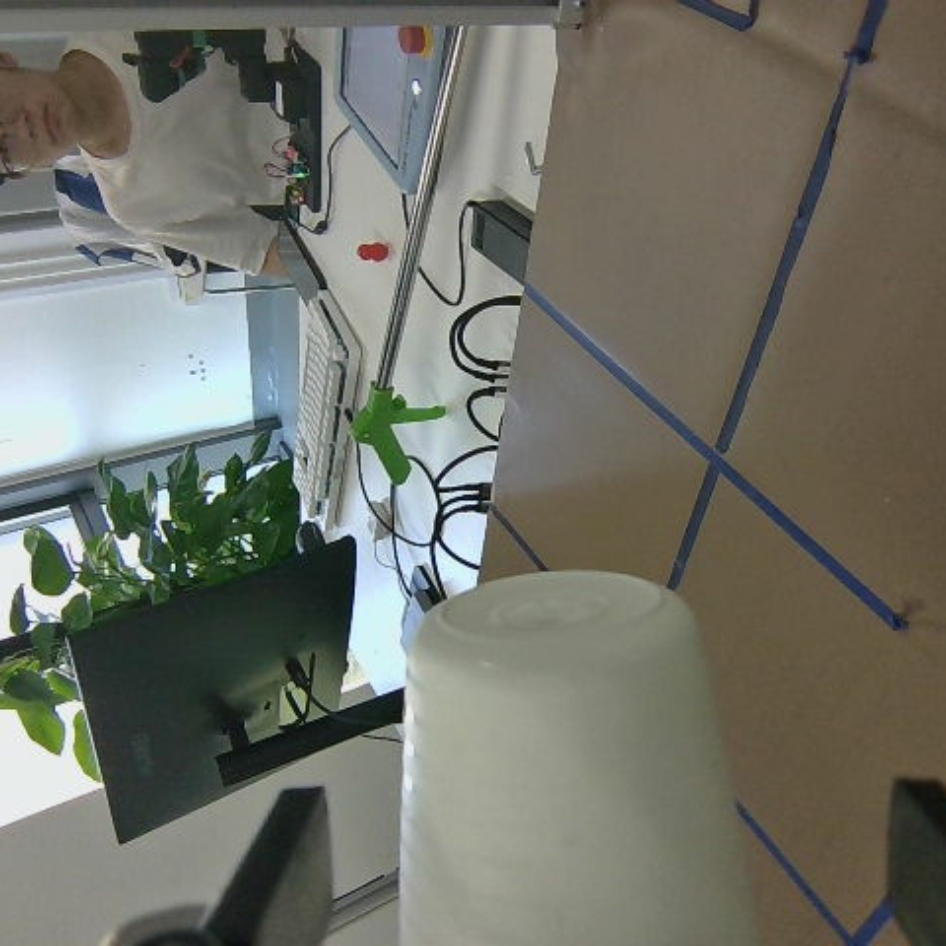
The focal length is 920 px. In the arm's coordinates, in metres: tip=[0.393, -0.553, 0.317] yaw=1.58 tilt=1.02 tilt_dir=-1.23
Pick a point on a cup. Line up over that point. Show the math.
Cup: pixel (562, 771)
Where the gripper would land: (603, 802)
Offset right in the picture ≈ 0.000 m
Offset up in the picture ≈ 0.011 m
Picture right, in the arm's axes = (cos(yaw), sin(yaw)) = (cos(1.58), sin(1.58)) = (-0.009, 1.000)
Picture up, in the arm's axes = (-sin(yaw), cos(yaw)) = (-1.000, -0.009)
Move = offset right × picture right + offset up × picture up = 0.000 × (-0.009, 1.000) + 0.011 × (-1.000, -0.009) = (-0.011, 0.000) m
New position = tip + move = (0.393, -0.553) + (-0.011, 0.000) = (0.382, -0.553) m
Distance to move = √((-0.011)² + 0.000²) = 0.011 m
Lined up before moving (within 0.02 m)? 0.011 < 0.02, so yes
